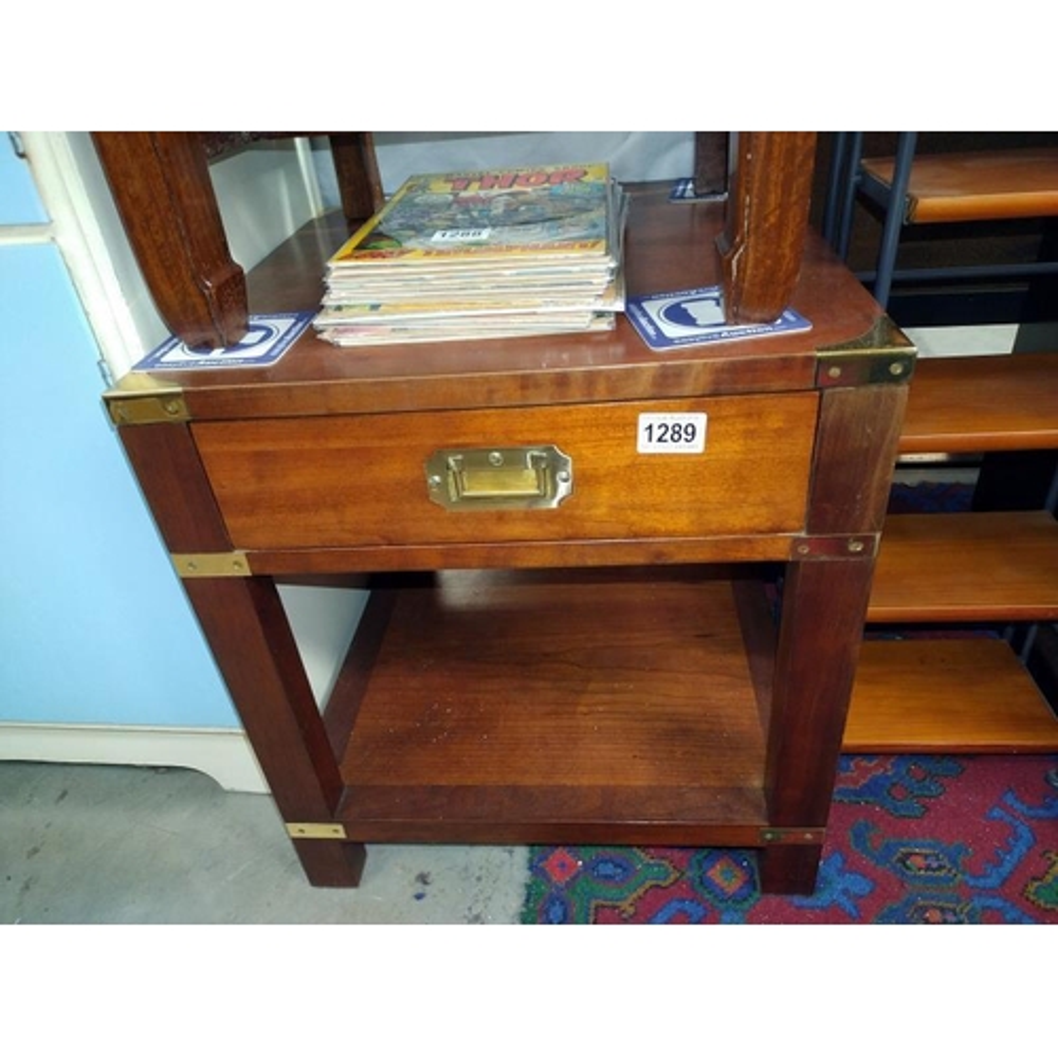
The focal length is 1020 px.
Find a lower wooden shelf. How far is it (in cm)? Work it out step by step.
Location: (553, 714)
Edge pixels: (329, 714), (760, 714)
Size in pixels = 760 - 329 = 431 px
Real size ≈ 35.9 cm
Depth = focal length × real size / size in pixels = 1020 × 35.9 / 431 = 85.0 cm
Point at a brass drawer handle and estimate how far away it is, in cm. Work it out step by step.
Location: (500, 477)
Edge pixels: (426, 479), (572, 477)
Size in pixels = √((572 - 426)² + (479 - 477)²) = 146 px
Real size ≈ 8.6 cm
Depth = focal length × real size / size in pixels = 1020 × 8.6 / 146 = 60.1 cm
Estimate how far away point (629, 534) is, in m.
0.616
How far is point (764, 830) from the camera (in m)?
0.749
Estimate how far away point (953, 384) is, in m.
0.780
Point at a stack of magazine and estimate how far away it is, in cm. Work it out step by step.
Location: (481, 259)
Edge pixels: (324, 295), (623, 229)
Size in pixels = √((623 - 324)² + (295 - 229)²) = 306 px
Real size ≈ 18.3 cm
Depth = focal length × real size / size in pixels = 1020 × 18.3 / 306 = 61.0 cm
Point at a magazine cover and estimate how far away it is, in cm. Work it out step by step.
Location: (489, 216)
Edge pixels: (335, 254), (614, 199)
Size in pixels = √((614 - 335)² + (254 - 199)²) = 284 px
Real size ≈ 18.8 cm
Depth = focal length × real size / size in pixels = 1020 × 18.8 / 284 = 67.5 cm
